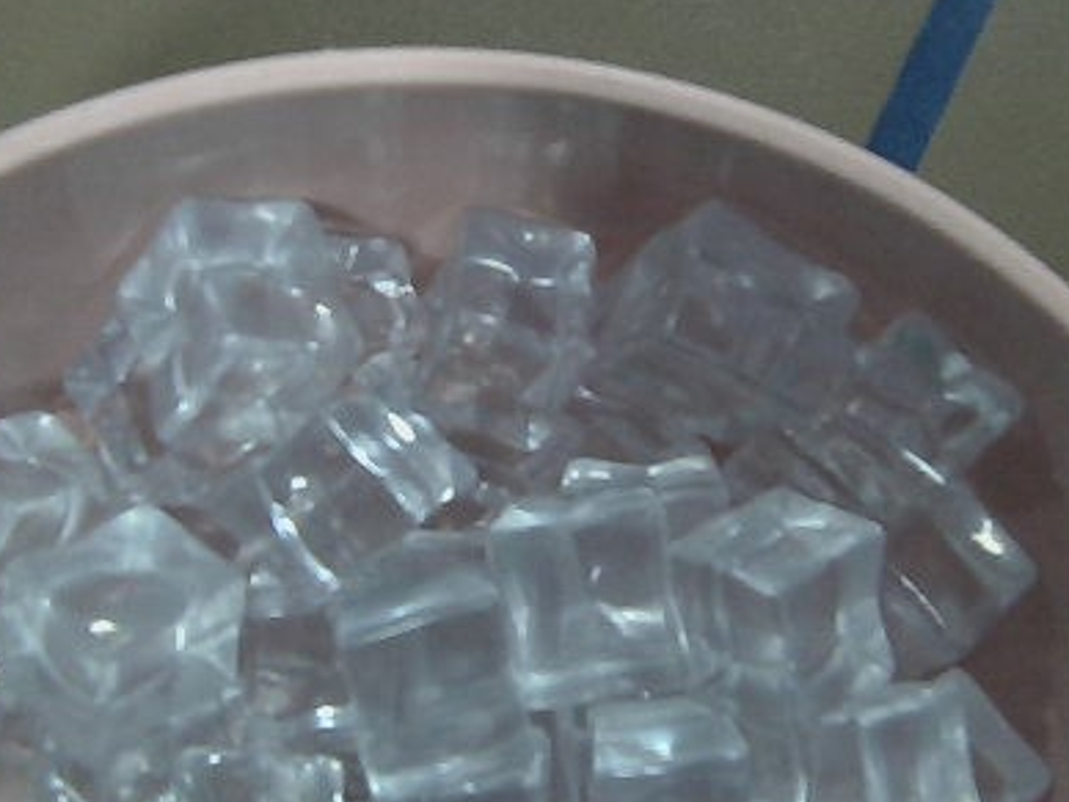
The z-distance from the camera to the ice seen at (582, 563) is 167 millimeters.
The span of the ice seen at (582, 563) from edge to edge is 21 millimeters.
